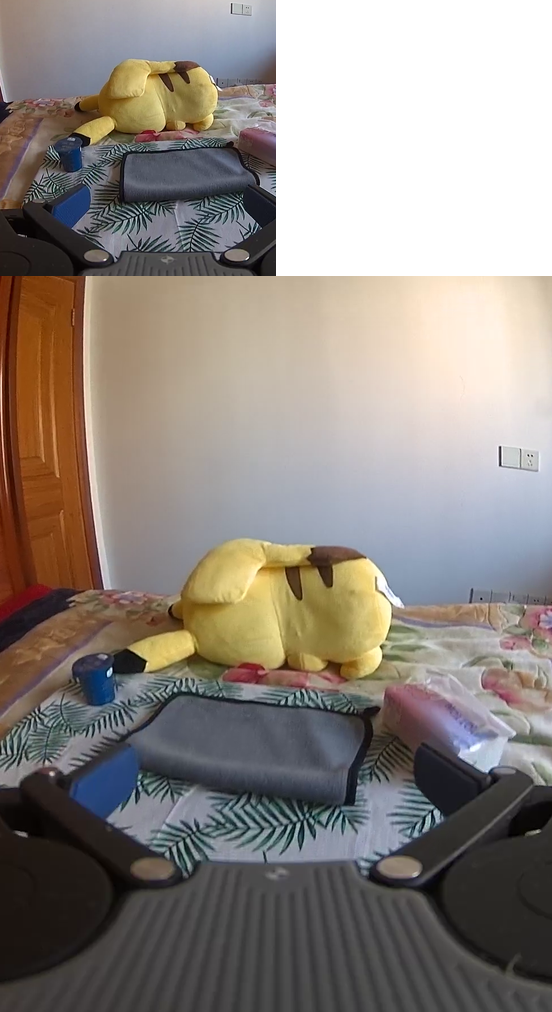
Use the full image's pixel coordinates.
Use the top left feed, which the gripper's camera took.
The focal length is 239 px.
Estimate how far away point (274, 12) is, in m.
1.568
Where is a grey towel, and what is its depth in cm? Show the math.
Pixel: (184, 175)
Opposite edges: (119, 179), (252, 168)
Apparent size = √((252 - 119)² + (179 - 168)²) = 133 px
Actual size ≈ 29.4 cm
Depth = focal length × actual size / apparent size = 239 × 29.4 / 133 = 52.8 cm
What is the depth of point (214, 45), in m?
1.670
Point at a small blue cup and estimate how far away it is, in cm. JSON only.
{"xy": [68, 153], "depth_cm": 50.1}
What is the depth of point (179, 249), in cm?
35.3
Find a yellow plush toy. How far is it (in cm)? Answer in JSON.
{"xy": [159, 99], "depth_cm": 72.4}
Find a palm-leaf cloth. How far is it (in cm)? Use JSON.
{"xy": [108, 216], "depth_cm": 41.4}
